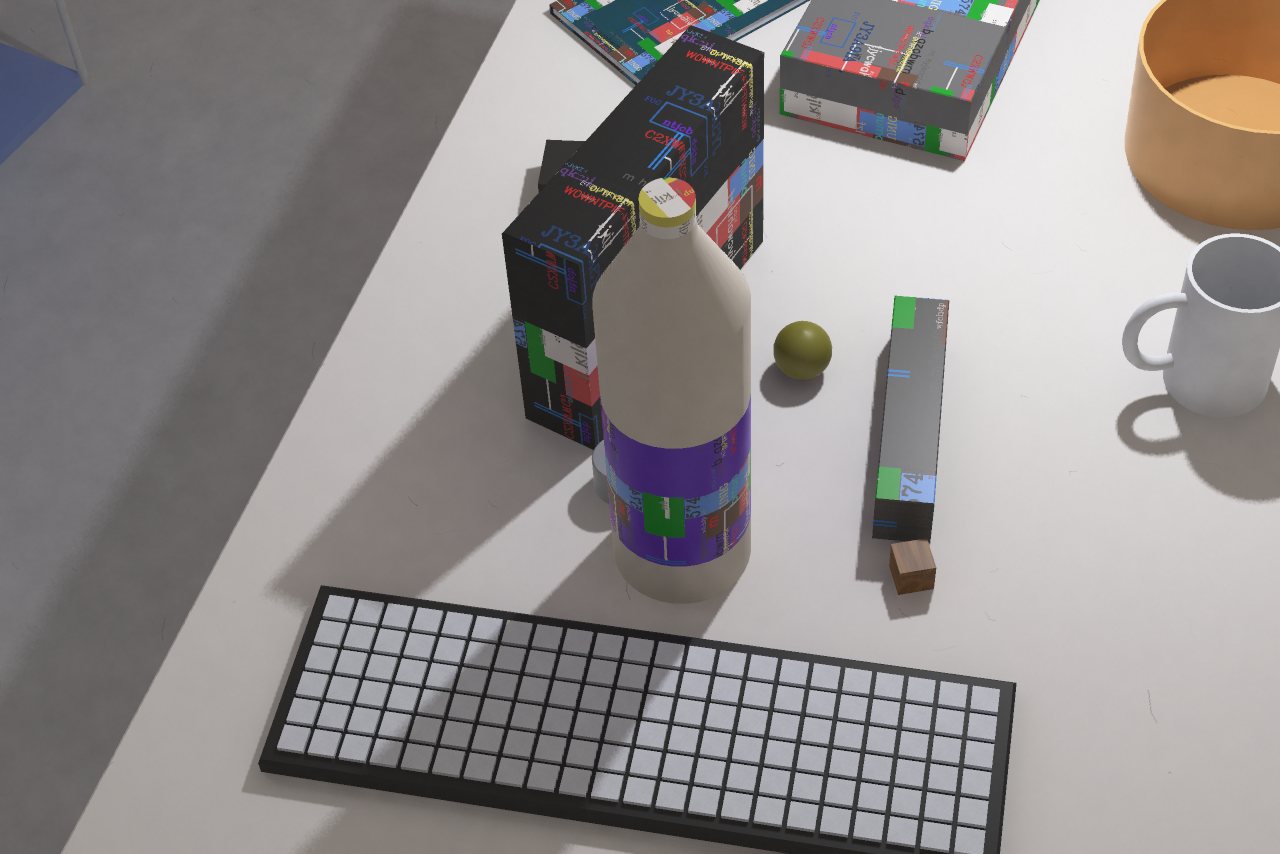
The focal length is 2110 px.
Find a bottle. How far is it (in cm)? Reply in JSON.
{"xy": [675, 402], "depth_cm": 116.7}
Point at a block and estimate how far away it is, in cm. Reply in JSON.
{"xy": [912, 566], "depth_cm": 130.1}
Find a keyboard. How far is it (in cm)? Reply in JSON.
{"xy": [643, 729], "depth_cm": 124.2}
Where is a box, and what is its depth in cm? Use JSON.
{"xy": [911, 420], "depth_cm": 135.0}
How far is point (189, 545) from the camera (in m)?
2.259
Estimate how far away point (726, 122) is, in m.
1.370
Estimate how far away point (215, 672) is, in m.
1.300
